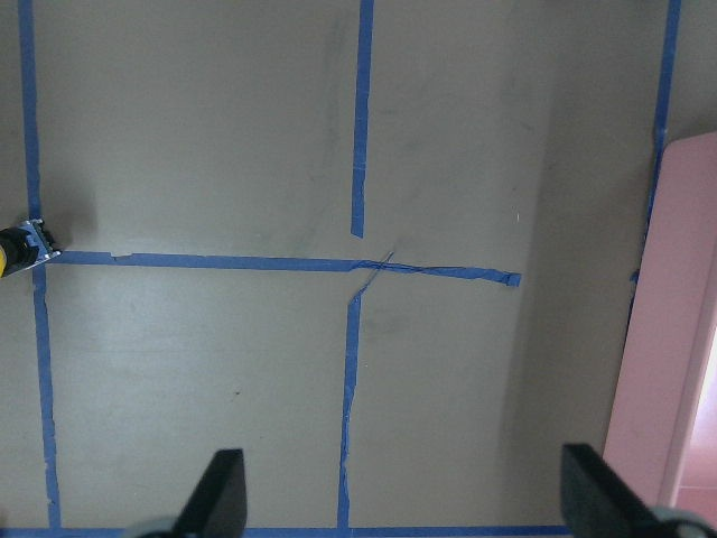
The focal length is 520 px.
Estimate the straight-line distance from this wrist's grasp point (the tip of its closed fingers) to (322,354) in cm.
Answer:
26.5

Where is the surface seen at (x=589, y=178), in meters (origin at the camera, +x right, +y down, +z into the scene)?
(0.182, -0.073, 0.411)

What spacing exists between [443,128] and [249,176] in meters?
0.151

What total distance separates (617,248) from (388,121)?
21.4cm

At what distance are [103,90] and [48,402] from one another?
0.247 metres

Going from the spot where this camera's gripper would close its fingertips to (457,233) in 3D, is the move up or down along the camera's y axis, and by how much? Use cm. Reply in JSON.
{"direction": "up", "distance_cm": 8.7}

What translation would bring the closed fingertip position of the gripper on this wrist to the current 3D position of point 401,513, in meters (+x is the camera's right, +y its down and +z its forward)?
(0.024, 0.155, 0.295)

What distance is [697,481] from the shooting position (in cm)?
46.6

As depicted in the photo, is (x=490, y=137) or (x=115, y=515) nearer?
(x=490, y=137)

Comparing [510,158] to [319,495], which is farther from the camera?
[319,495]

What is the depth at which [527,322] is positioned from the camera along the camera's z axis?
0.430 m

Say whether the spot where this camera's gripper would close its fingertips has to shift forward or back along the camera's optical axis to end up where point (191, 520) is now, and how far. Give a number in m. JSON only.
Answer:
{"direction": "back", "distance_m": 0.050}

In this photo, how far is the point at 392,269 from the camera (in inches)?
16.26

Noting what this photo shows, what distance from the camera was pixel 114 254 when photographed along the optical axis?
395 millimetres

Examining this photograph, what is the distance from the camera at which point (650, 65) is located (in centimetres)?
39.8

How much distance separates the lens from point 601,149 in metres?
0.407

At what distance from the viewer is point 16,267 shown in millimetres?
354

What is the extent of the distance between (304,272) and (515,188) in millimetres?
179

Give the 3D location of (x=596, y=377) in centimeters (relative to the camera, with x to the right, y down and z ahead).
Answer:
(20.2, 9.1, 44.4)

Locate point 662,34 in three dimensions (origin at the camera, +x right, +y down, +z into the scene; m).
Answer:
(0.230, -0.180, 0.394)

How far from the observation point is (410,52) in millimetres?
383

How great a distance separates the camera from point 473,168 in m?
0.403

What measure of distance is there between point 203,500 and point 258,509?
36.4cm

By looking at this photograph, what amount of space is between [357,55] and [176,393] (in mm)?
298
